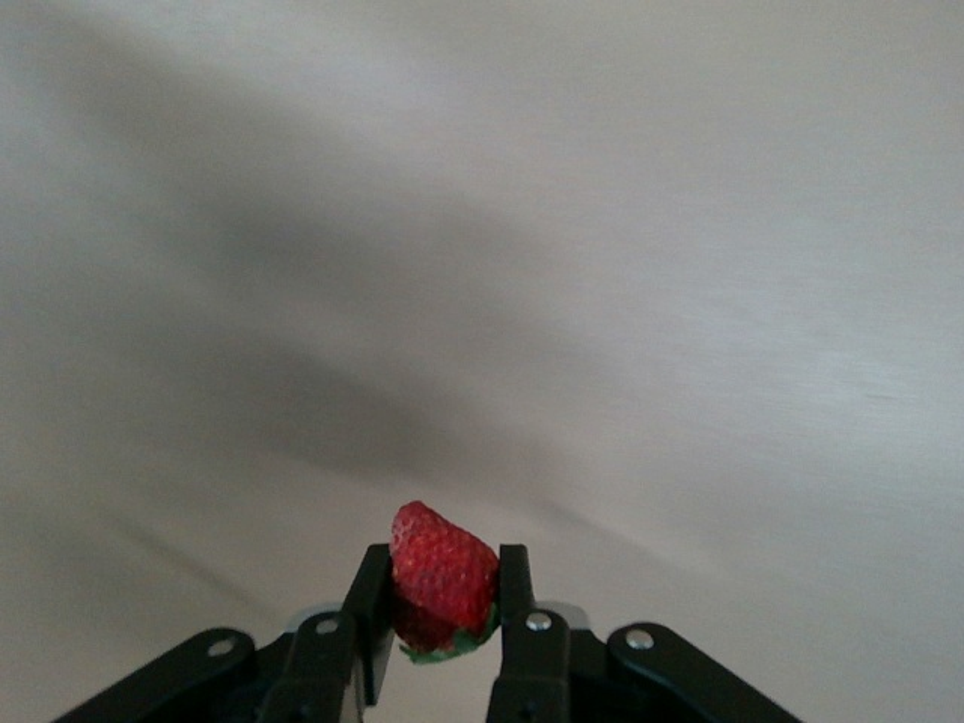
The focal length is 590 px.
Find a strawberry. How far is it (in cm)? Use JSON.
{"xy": [443, 568], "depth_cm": 13.3}
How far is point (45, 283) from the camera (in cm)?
24.9
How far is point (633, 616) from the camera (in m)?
0.227
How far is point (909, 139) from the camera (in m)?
0.194
